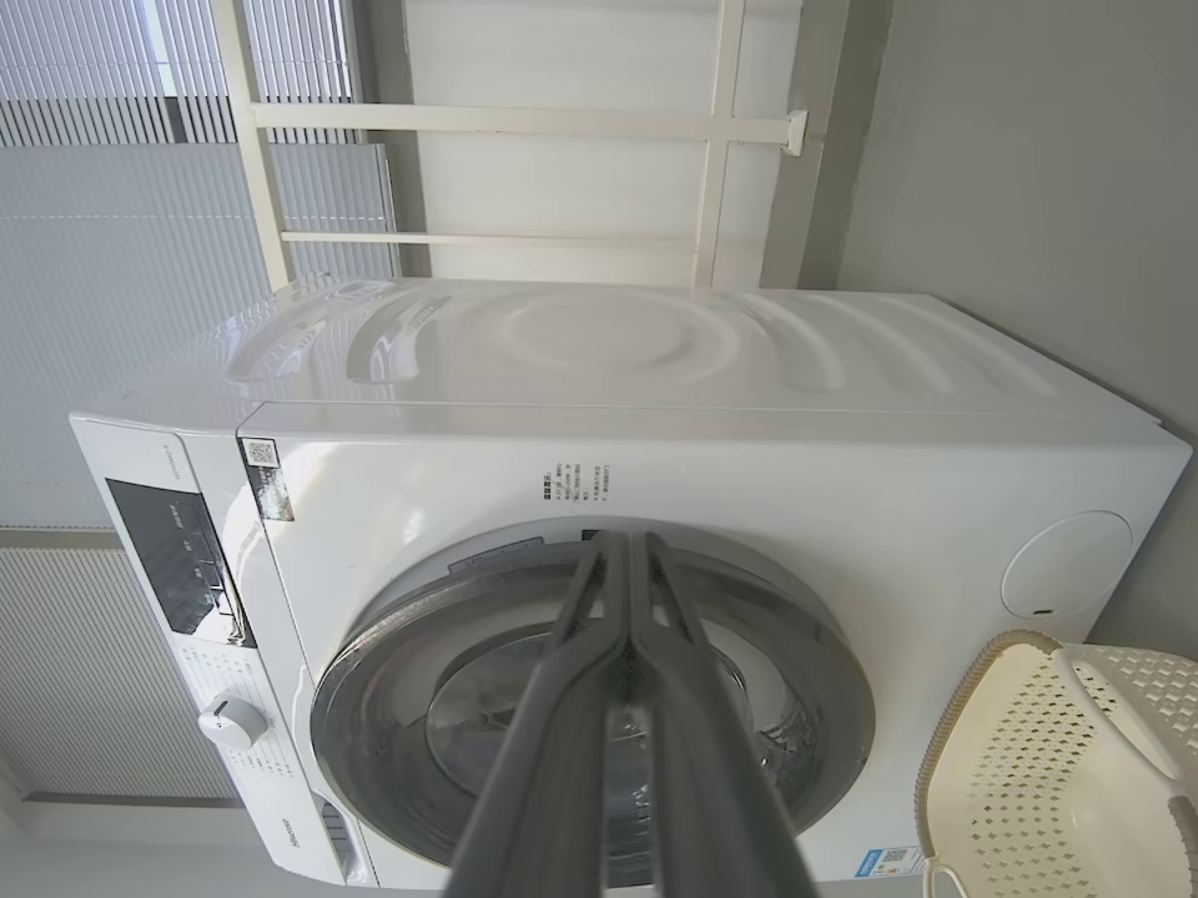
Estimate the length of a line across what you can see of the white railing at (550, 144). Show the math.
Physical span ≈ 88.3 cm
Endpoints: (238, 144), (801, 144)
Apparent span = 801 − 238 = 563 px
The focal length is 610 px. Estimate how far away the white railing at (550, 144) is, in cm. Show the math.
Depth = focal length × physical span ÷ apparent span = 610 × 88.3 ÷ 563 = 95.7 cm
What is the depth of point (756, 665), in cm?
48.1
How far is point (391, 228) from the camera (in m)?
1.10
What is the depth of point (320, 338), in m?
0.53
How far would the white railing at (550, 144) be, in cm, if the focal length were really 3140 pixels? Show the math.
Depth = focal length × physical span ÷ apparent span = 3140 × 88.3 ÷ 563 = 492.5 cm
